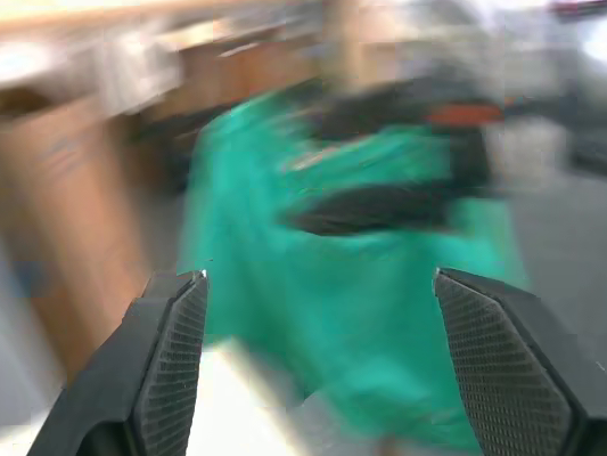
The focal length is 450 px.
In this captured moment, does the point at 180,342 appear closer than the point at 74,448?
No

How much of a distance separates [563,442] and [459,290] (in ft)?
0.126

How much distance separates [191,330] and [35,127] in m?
0.958

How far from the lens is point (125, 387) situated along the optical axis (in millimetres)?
62

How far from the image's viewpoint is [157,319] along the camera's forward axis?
0.245 ft

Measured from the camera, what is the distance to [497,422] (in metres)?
0.079

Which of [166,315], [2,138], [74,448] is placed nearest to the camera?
[74,448]

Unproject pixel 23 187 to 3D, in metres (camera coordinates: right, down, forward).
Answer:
(-0.549, -0.079, 0.862)

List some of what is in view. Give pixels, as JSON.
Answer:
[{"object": "shorts", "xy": [343, 300]}]

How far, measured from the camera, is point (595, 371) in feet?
0.224

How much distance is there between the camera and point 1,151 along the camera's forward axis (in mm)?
834

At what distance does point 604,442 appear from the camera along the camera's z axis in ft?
0.198

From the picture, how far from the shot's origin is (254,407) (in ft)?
1.119

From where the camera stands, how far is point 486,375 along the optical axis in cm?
8.3

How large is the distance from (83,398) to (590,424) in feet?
0.228

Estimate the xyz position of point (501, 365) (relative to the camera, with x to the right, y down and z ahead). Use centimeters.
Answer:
(3.4, 2.4, 7.7)
